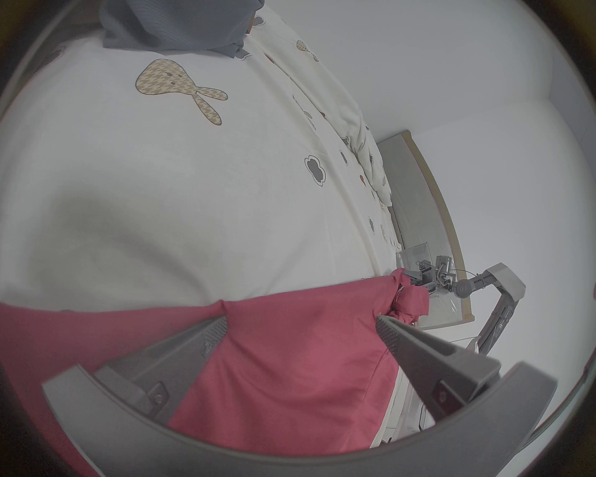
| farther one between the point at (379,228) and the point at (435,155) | point at (435,155) |
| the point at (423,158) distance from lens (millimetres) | 999 |
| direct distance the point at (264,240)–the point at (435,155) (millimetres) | 1626 |
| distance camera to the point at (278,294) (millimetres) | 107 |
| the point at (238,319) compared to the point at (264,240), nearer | point at (238,319) |
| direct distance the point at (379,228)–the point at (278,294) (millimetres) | 473 |
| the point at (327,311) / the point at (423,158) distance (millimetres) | 1482 |
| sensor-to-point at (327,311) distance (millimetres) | 130 |
